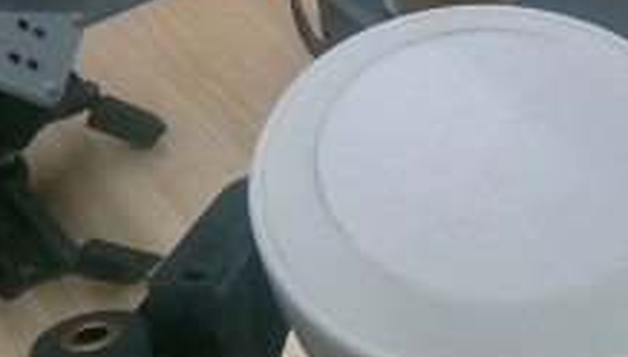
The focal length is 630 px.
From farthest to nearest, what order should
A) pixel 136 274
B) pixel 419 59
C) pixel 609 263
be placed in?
pixel 136 274 > pixel 419 59 > pixel 609 263

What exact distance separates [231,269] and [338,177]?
0.054 feet

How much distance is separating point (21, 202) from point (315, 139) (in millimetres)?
260

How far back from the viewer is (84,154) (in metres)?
0.39

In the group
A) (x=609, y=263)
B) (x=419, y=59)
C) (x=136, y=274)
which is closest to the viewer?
(x=609, y=263)

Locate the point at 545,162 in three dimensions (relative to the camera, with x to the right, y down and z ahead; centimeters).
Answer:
(2.7, -0.2, 7.1)

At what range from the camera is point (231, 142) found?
384 mm

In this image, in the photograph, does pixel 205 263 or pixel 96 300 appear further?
pixel 96 300

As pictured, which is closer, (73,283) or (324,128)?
(324,128)

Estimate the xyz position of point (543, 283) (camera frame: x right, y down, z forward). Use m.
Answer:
(0.024, 0.011, 0.062)

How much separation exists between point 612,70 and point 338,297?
0.05m

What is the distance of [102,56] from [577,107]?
42.0 cm

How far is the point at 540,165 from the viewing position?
71mm

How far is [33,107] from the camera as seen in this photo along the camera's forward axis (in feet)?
0.99

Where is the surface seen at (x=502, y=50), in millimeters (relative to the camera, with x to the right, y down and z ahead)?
(26, -18, 83)

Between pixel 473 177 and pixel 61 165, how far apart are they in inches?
14.02

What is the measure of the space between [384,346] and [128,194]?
0.33 m

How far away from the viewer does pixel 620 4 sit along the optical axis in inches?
10.03

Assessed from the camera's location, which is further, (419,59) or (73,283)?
(73,283)

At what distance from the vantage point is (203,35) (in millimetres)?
453

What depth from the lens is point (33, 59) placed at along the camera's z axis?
0.922 feet

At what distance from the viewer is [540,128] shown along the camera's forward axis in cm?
7.4

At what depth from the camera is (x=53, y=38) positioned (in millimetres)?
293
